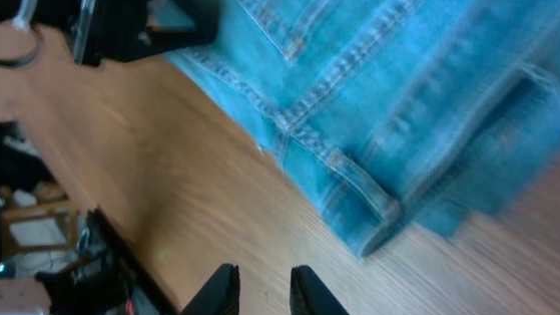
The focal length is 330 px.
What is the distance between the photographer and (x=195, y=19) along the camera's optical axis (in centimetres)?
23.7

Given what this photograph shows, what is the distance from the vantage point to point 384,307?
28.3 cm

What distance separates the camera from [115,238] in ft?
1.771

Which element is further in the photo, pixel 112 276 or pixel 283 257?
pixel 112 276

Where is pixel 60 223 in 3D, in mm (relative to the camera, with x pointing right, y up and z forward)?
(-1867, -559, 2642)

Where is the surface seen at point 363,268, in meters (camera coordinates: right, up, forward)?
(0.073, -0.098, 0.290)

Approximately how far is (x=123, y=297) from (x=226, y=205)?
0.273m

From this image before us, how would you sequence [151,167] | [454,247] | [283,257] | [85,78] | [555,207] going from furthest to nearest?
[85,78], [151,167], [283,257], [454,247], [555,207]

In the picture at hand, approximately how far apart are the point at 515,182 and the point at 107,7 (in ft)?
0.880

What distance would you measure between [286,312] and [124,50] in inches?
11.68

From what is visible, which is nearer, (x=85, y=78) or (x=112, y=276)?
(x=112, y=276)

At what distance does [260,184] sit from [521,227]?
0.219 metres

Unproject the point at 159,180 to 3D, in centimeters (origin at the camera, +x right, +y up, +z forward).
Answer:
(-17.0, -3.2, 45.1)

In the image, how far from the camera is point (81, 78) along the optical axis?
21.49 inches

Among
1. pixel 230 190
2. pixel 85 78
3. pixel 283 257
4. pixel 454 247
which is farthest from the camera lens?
pixel 85 78

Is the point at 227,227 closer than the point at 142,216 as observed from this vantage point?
Yes

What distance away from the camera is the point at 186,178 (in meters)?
0.414

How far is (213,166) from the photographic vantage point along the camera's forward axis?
15.04 inches

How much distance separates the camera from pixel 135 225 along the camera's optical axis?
0.507m

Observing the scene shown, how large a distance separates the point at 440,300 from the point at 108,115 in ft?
1.659

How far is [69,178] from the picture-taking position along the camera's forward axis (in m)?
0.633

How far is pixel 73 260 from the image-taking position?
494 mm

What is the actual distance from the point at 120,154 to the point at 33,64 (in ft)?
1.218
